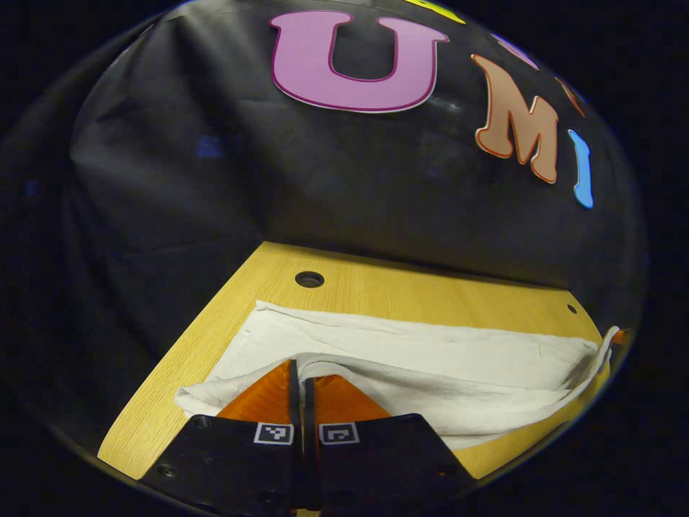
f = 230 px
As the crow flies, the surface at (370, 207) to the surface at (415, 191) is 7.7 cm.
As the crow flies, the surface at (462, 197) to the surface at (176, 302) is 62.8 cm.
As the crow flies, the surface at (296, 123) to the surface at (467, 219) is 31.1 cm.
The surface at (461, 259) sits 39.6 cm from the camera.
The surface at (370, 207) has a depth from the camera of 35.2 cm.
